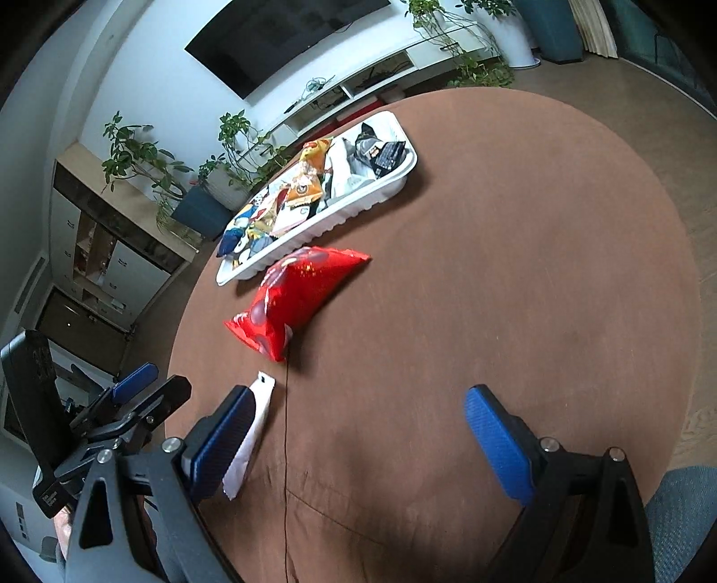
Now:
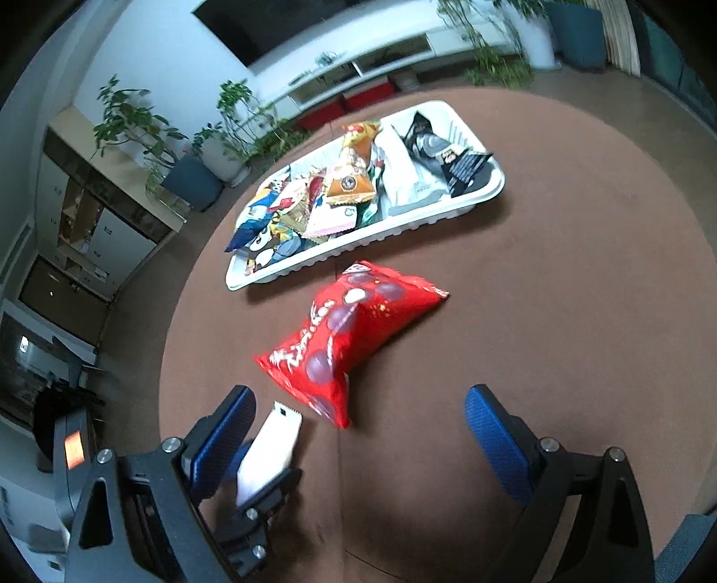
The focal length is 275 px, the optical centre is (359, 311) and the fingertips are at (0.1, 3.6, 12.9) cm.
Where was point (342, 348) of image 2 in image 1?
[275, 297]
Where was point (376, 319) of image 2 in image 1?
[305, 278]
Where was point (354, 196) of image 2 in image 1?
[307, 198]
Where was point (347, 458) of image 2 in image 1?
[290, 399]
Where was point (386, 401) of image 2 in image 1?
[321, 348]
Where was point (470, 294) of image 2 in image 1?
[390, 255]
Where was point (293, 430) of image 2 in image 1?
[267, 396]
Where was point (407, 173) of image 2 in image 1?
[344, 172]
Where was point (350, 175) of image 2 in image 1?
[303, 182]
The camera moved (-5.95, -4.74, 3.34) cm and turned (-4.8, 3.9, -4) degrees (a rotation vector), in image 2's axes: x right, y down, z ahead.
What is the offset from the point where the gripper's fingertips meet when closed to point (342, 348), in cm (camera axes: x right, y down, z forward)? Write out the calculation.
Match in image 1: (275, 297)
Lens distortion: small
Corrected for the turn = (275, 297) rotated by (4.8, -3.9, 4) degrees = (255, 266)
Parallax in x = 255 - 342 = -87 px
Pixels from centre = 255 - 359 = -104 px
Depth = (focal length × move right - pixels from centre × move ahead) / parallax = (275 × (-5.95) - (-104) × 3.34) / (-87) = (-1636.25 - (-347.36)) / (-87) = -1288.89 / (-87) = 14.8 cm
Right of the camera = (x - centre x) × depth / focal length = (342 - 359) × 14.8 / 275 = -0.9 cm
Down from the camera = (y - centre y) × depth / focal length = (348 - 311) × 14.8 / 275 = 2.0 cm
From the fingertips = (right, down, depth) - fingertips = (-0.9, 2.0, 14.8) - (0.1, 3.6, 12.9) = (-1.0, -1.6, 1.9) cm
If I closed now, would that point be between the fingertips? no
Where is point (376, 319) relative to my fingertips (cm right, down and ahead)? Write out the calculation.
Match in image 1: (305, 278)
Lens distortion: small
Corrected for the turn = (305, 278) rotated by (4.8, -3.9, 4) degrees = (288, 249)
Parallax in x = 288 - 376 = -88 px
Pixels from centre = 288 - 359 = -71 px
Depth = (focal length × move right - pixels from centre × move ahead) / parallax = (275 × (-5.95) - (-71) × 3.34) / (-88) = (-1636.25 - (-237.14)) / (-88) = -1399.11 / (-88) = 15.9 cm
Right of the camera = (x - centre x) × depth / focal length = (376 - 359) × 15.9 / 275 = 1.0 cm
Down from the camera = (y - centre y) × depth / focal length = (319 - 311) × 15.9 / 275 = 0.5 cm
From the fingertips = (right, down, depth) - fingertips = (1.0, 0.5, 15.9) - (0.1, 3.6, 12.9) = (0.9, -3.1, 3.0) cm
If I closed now, would that point be between the fingertips? no
